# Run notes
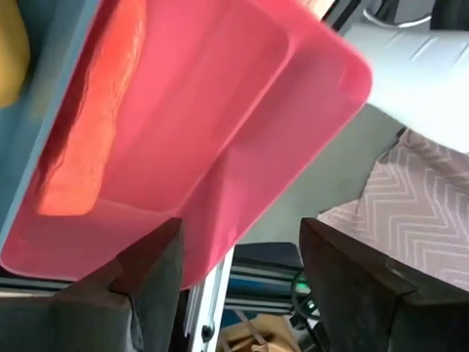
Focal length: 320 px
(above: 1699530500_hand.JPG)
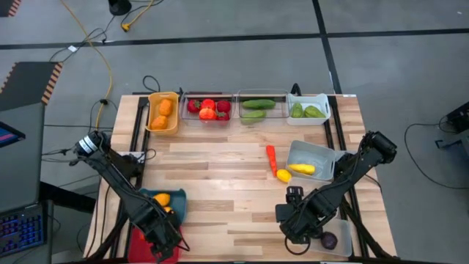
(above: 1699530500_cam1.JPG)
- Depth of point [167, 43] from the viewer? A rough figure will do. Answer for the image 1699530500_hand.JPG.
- 18cm
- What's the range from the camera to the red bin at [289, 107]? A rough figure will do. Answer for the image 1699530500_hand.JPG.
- 20cm
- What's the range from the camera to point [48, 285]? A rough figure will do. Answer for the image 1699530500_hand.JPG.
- 26cm
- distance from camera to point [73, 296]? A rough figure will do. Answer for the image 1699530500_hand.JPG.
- 6cm
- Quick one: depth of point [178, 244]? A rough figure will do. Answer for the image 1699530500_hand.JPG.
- 9cm
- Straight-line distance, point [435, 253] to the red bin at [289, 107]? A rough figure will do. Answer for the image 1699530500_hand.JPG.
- 167cm
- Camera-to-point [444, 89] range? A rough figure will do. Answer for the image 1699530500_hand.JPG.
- 58cm
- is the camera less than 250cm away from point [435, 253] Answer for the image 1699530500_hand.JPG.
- Yep
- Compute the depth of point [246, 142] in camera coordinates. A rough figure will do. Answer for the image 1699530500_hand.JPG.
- 23cm
